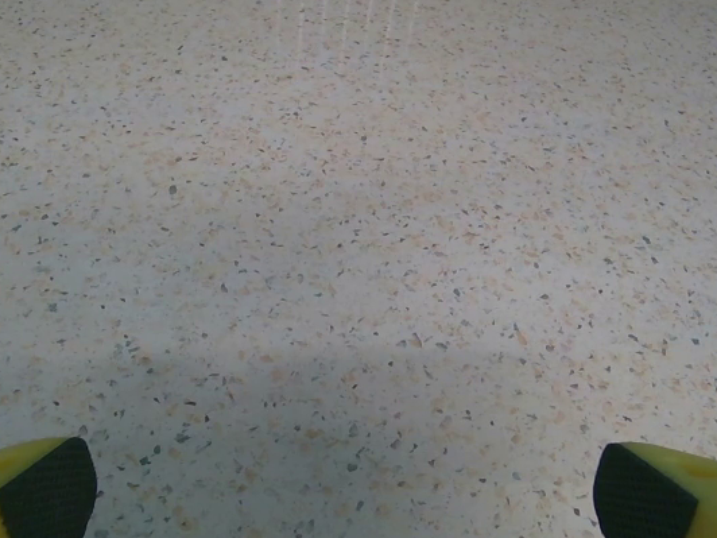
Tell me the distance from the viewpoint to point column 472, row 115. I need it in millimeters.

283 millimeters or so.

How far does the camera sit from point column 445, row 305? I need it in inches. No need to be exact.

Around 8 inches.

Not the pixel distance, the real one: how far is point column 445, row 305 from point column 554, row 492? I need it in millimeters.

Around 73 millimeters.

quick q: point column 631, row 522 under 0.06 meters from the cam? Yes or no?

no

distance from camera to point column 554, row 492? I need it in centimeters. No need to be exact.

Roughly 16 centimeters.

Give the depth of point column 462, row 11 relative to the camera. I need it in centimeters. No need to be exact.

36 centimeters, roughly.

